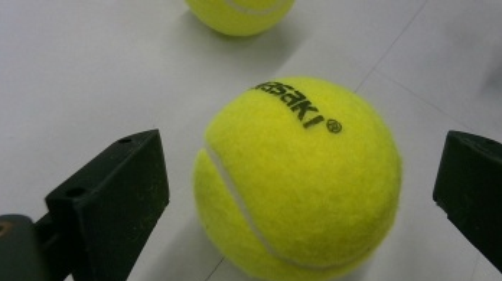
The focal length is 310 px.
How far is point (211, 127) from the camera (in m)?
0.090
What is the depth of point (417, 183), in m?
0.157
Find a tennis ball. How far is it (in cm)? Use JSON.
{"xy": [297, 177], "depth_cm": 7.3}
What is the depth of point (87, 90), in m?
0.148
